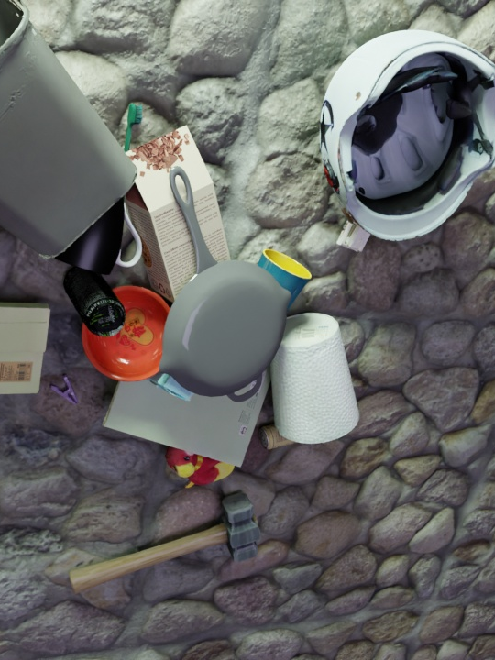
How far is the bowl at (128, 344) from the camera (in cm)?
115.4
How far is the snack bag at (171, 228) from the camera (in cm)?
109.1
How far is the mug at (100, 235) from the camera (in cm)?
106.9
